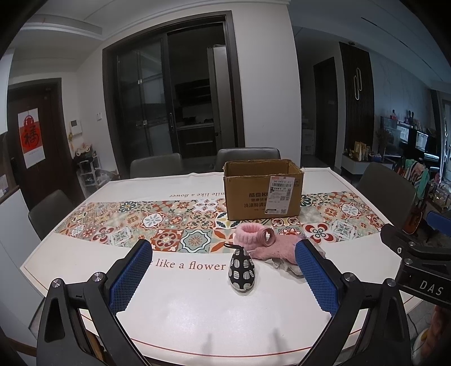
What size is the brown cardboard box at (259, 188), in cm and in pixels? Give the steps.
Actual span ≈ 23.0 cm
Edge pixels: (224, 191), (302, 186)
Span in the image = √((302 − 224)² + (191 − 186)²) = 78 px
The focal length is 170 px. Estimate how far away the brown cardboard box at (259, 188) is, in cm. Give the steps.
Depth = focal length × actual span ÷ span in the image = 170 × 23.0 ÷ 78 = 50.1 cm
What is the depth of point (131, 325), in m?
0.237
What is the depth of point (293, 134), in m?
1.579
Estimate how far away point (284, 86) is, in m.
1.365
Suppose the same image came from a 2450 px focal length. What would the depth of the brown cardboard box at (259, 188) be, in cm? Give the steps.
Depth = focal length × actual span ÷ span in the image = 2450 × 23.0 ÷ 78 = 722.4 cm
